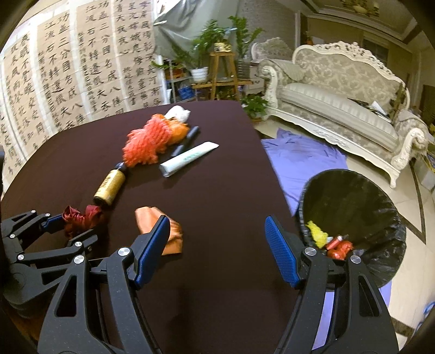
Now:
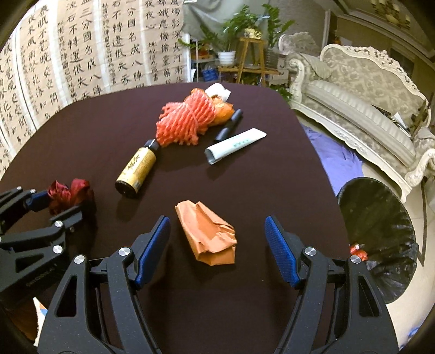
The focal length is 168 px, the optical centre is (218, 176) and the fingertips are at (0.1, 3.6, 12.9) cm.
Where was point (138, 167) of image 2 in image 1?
[109, 184]
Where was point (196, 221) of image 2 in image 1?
[150, 221]
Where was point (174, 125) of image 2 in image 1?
[136, 148]
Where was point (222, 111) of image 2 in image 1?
[177, 131]
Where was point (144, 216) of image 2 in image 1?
[116, 224]
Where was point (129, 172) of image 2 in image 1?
[103, 189]
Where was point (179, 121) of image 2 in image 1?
[139, 145]
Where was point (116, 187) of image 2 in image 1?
[94, 202]
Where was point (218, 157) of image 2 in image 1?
[171, 171]
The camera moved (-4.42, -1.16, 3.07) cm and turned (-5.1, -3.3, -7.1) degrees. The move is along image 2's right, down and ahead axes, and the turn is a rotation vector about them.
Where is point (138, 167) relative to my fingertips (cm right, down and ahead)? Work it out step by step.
Match in image 1: (109, 184)
Lens distortion: too large to triangulate
Estimated depth ≈ 14.7 cm
Right of the camera ≈ -7.6 cm
Down from the camera ≈ -0.9 cm
Offset = (right, down, depth) − fingertips = (-7.6, -0.9, 14.7) − (0.1, 3.6, 12.9) = (-7.7, -4.5, 1.8) cm
If I closed now, would that point be between the fingertips? no
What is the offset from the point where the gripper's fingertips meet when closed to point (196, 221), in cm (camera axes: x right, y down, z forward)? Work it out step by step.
Match in image 1: (150, 221)
Lens distortion: too large to triangulate
Estimated depth ≈ 11.7 cm
Right of the camera = (x − centre x) × depth / focal length = (196 − 218) × 11.7 / 168 = -1.5 cm
Down from the camera = (y − centre y) × depth / focal length = (221 − 176) × 11.7 / 168 = 3.1 cm
Offset = (right, down, depth) − fingertips = (-1.5, 3.1, 11.7) − (0.1, 3.6, 12.9) = (-1.6, -0.5, -1.2) cm
If I closed now, would that point be between the fingertips? yes
